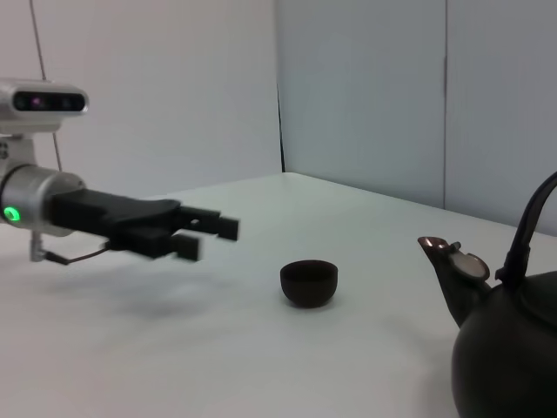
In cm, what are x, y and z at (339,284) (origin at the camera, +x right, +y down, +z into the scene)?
(5.3, 7.0, 50.0)

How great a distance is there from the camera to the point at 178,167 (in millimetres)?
920

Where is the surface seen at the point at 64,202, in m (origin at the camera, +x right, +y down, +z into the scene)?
(-0.184, -0.007, 0.445)

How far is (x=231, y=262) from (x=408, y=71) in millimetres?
371

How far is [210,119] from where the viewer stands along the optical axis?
3.048 feet

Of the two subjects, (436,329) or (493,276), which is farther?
(493,276)

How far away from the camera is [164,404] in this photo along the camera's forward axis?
0.335 meters

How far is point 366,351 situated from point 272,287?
0.460 feet

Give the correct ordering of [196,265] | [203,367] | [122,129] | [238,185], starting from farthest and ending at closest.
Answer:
[238,185] > [122,129] > [196,265] > [203,367]

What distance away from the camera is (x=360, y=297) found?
1.542 ft

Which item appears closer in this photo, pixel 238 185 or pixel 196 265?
pixel 196 265

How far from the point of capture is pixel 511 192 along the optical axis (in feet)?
2.089

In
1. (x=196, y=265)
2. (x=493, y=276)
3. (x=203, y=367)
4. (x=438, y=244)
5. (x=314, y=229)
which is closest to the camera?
(x=438, y=244)

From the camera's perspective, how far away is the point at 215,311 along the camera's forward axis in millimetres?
458

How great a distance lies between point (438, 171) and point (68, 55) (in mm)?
563

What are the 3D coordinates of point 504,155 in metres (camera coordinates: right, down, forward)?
(0.262, -0.065, 0.634)

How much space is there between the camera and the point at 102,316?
460 mm

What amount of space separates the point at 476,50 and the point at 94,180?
594 millimetres

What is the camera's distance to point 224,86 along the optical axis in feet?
3.046

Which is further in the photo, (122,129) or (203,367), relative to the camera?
(122,129)

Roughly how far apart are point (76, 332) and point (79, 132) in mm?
469

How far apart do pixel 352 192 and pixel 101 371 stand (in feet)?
1.814

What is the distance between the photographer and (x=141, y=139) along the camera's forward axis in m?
0.875
